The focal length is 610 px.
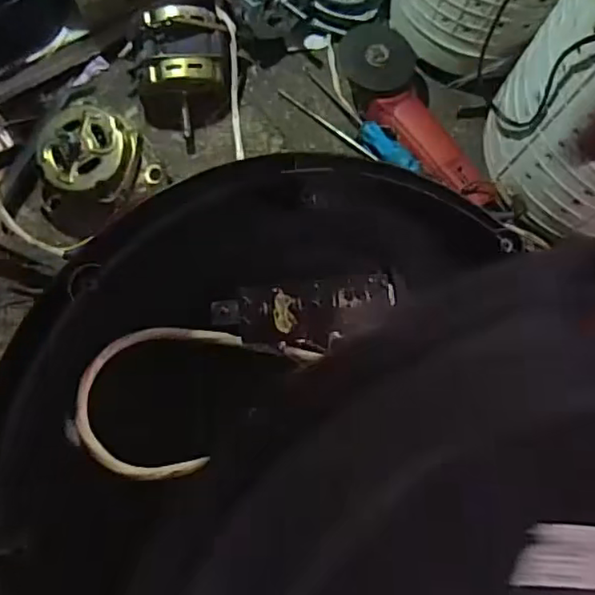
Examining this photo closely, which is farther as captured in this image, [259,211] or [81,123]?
[81,123]

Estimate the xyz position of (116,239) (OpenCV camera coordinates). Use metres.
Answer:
(-0.086, -0.030, 0.283)

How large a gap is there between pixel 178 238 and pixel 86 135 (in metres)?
0.483

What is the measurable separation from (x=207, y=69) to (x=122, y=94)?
16.2cm

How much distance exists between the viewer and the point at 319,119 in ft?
2.740

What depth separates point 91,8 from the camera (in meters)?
0.731

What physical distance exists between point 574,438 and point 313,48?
735mm

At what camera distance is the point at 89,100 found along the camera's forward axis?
797 millimetres

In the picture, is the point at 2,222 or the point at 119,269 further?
the point at 2,222

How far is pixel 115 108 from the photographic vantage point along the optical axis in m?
0.816

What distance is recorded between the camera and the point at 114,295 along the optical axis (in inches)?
11.35

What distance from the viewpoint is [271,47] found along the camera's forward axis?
0.848m

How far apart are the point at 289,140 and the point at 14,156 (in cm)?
36.8

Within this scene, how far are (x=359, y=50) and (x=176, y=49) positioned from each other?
0.241 m

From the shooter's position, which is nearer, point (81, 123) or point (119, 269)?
point (119, 269)

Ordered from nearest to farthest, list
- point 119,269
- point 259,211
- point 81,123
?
point 119,269, point 259,211, point 81,123

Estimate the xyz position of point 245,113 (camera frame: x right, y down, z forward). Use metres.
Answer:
(-0.076, -0.270, 0.844)

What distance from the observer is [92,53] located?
2.687ft

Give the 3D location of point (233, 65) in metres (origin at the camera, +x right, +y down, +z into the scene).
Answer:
(-0.089, -0.323, 0.796)

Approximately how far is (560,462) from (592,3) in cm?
42.5

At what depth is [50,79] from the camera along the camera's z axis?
31.95 inches

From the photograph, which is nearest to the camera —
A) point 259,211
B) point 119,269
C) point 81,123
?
point 119,269

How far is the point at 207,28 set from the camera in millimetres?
733
